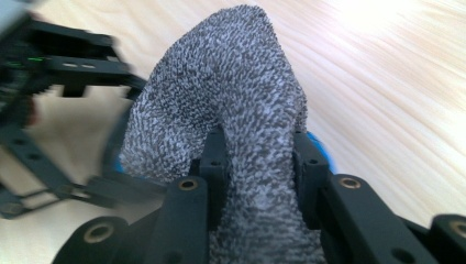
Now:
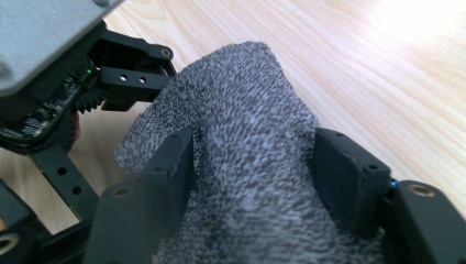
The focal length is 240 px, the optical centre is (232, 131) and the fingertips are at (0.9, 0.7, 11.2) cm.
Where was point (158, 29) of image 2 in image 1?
[114, 21]
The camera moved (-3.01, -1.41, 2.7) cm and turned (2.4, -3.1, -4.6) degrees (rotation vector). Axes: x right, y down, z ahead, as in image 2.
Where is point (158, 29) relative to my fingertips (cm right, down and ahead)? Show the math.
Same point in image 1: (114, 21)
Lens distortion: small
Corrected for the turn = (114, 21) rotated by (-2.4, 3.1, 4.6) degrees = (140, 27)
Parallax in x = 140 - 158 = -18 px
Pixels from centre = 140 - 232 = -92 px
Depth = (focal length * move right - pixels from centre * move ahead) / parallax = (240 * (-3.01) - (-92) * 2.7) / (-18) = (-722.4 - (-248.4)) / (-18) = -474 / (-18) = 26.3 cm
Right of the camera: about -8.2 cm
Down from the camera: about -11.4 cm
Offset = (right, down, depth) - fingertips = (-8.2, -11.4, 26.3) - (0.9, 0.7, 11.2) = (-9.1, -12.1, 15.1) cm
Between the fingers? no
